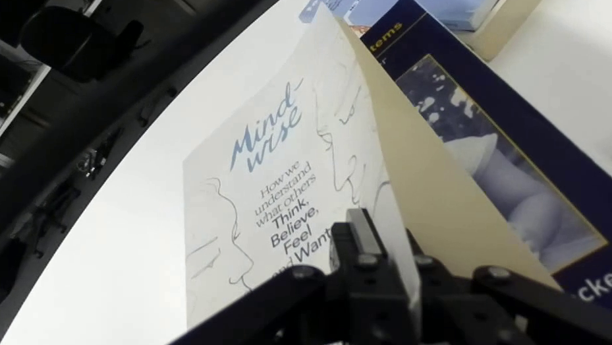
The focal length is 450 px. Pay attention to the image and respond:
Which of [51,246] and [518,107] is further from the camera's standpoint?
[51,246]

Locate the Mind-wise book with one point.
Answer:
[273, 212]

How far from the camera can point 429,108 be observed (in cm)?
22.7

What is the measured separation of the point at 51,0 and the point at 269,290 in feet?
12.563

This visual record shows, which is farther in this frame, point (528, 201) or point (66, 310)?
point (66, 310)

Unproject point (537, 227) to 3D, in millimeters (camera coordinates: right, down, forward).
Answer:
(80, 19, 161)

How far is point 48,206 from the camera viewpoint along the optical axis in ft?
12.665

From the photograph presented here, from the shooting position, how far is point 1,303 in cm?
361.0

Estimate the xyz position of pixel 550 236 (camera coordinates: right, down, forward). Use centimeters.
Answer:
(8.2, 2.2, 15.7)

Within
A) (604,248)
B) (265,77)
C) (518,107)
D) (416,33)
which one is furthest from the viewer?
(265,77)

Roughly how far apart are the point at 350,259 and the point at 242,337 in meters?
0.045

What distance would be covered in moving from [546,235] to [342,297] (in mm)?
83

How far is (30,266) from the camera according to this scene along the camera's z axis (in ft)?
11.571

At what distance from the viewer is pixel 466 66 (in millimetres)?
226

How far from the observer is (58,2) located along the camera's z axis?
10.722ft

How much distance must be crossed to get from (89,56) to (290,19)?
2.744m

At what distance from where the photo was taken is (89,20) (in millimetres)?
2816

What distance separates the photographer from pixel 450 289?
11.7 cm
